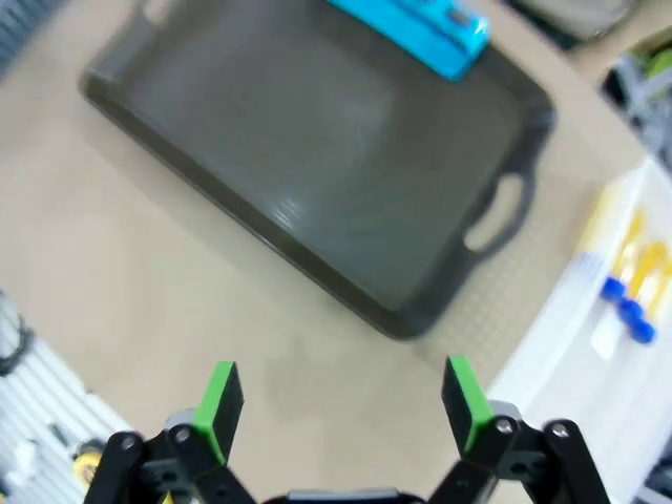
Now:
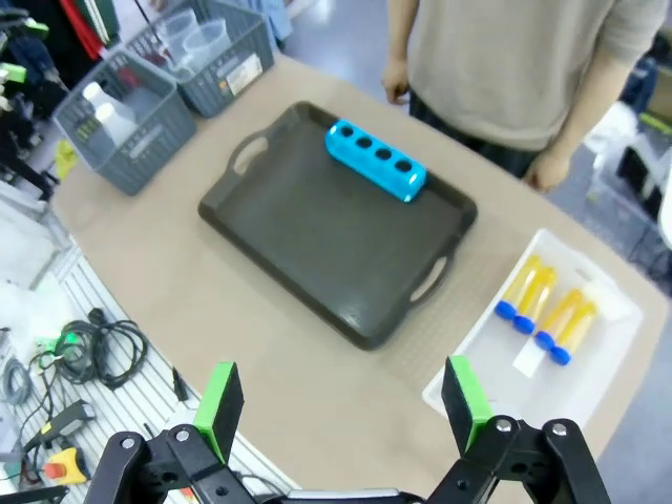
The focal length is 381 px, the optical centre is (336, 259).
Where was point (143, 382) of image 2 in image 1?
[39, 366]
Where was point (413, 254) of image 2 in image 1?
[464, 167]
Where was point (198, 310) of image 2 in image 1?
[90, 269]
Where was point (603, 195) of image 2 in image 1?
hidden
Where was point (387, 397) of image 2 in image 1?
[425, 405]
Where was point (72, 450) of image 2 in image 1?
out of view
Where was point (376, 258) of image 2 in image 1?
[405, 170]
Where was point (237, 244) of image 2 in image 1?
[149, 144]
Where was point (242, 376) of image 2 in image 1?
[176, 384]
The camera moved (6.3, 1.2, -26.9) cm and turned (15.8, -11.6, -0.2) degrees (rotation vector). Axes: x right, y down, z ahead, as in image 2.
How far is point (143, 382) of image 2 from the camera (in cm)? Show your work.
Same point in image 1: (39, 366)
Lens distortion: too large to triangulate
Depth by eye ≈ 70.6 cm
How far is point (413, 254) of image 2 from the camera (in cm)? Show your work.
Same point in image 1: (464, 167)
Lens distortion: too large to triangulate
Depth by eye ≈ 57.5 cm
